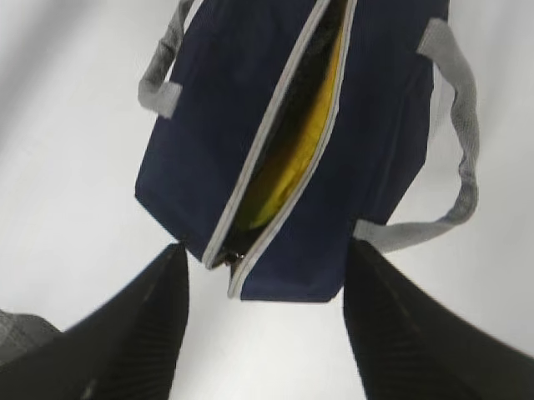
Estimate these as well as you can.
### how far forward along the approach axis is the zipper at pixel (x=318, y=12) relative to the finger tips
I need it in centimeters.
14.6

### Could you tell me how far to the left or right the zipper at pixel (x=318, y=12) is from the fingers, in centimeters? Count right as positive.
3.2

